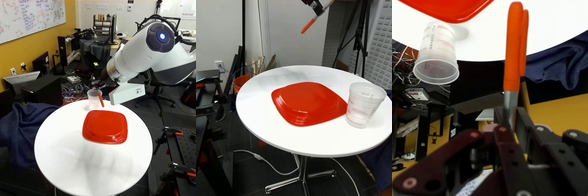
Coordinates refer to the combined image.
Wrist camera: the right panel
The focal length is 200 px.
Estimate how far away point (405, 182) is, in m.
0.084
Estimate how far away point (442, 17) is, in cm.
38.9
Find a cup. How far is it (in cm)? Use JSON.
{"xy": [437, 51], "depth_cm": 37.0}
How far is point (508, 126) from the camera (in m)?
0.136
